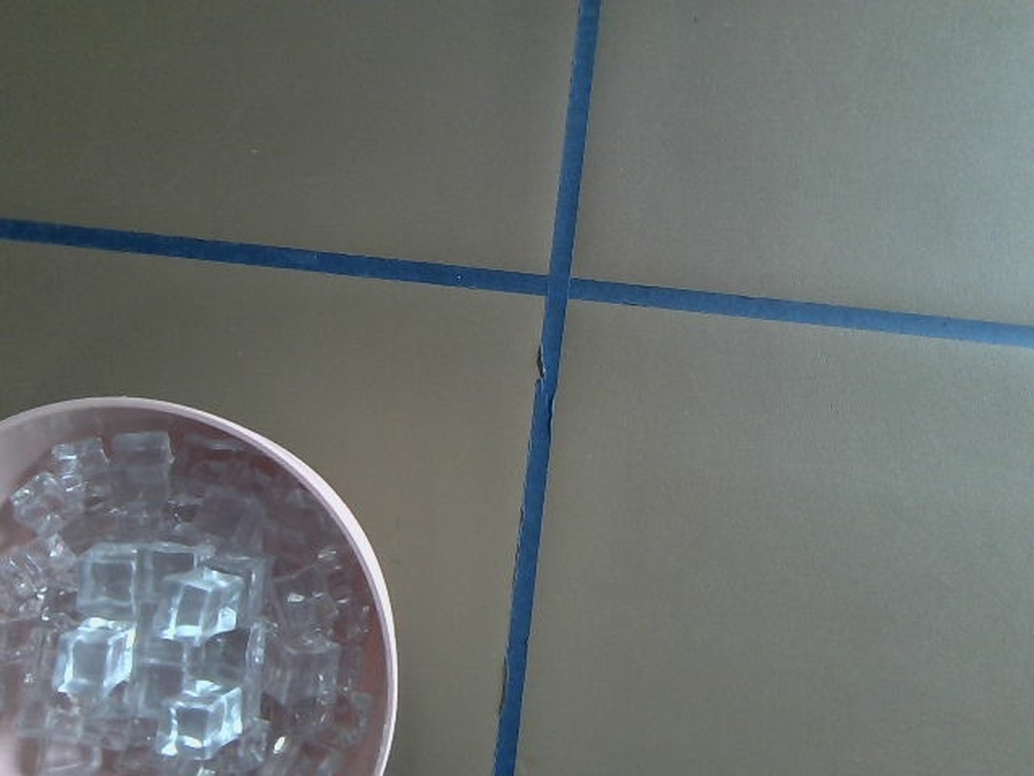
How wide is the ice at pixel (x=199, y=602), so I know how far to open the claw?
Just about 1.2 inches.
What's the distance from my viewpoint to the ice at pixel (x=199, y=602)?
Somewhere near 12.0 inches.
